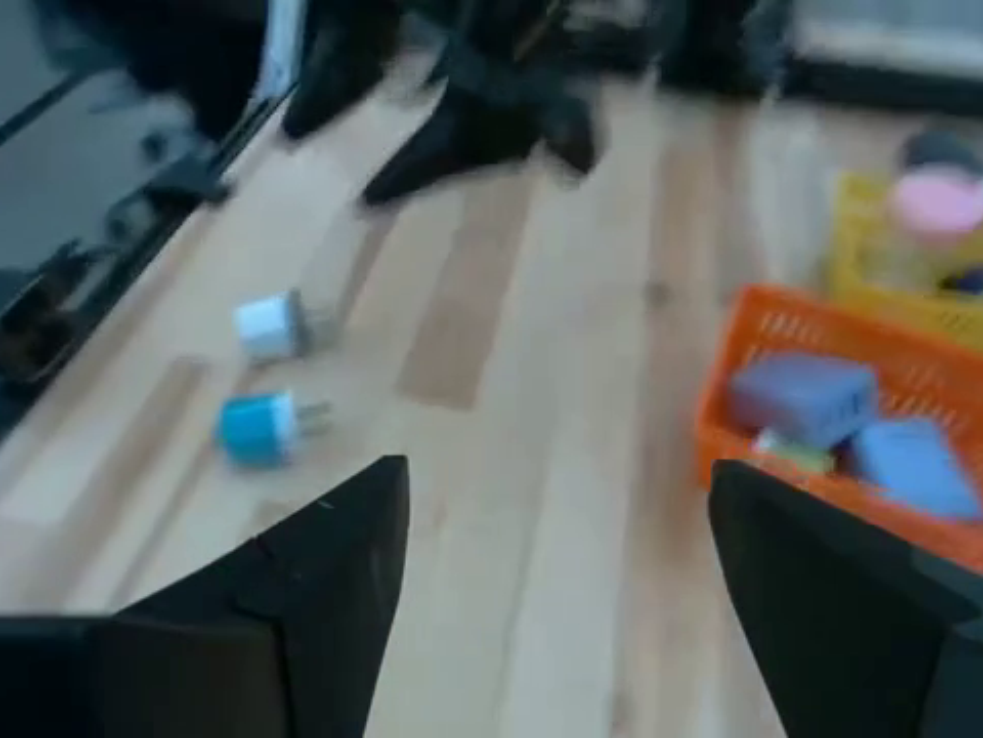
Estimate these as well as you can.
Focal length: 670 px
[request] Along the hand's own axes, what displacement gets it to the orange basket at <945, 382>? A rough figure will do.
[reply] The gripper should go 9 inches right, 3 inches down and 9 inches forward.
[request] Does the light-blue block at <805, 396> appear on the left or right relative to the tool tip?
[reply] For the light-blue block at <805, 396>, it's right.
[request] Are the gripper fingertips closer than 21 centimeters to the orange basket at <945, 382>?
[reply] no
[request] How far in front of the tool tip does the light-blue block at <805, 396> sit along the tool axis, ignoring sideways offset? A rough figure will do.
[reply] About 8 inches.
